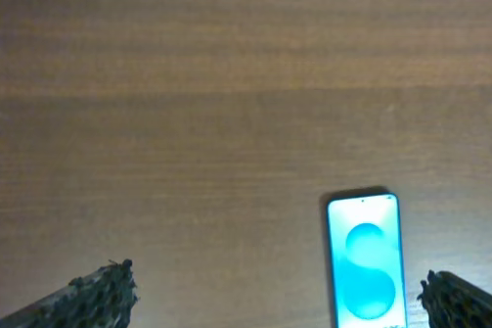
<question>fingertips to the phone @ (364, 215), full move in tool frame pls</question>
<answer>8.0 cm right; 10.8 cm down; 19.9 cm forward</answer>
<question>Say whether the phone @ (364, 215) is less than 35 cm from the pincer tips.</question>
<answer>yes</answer>
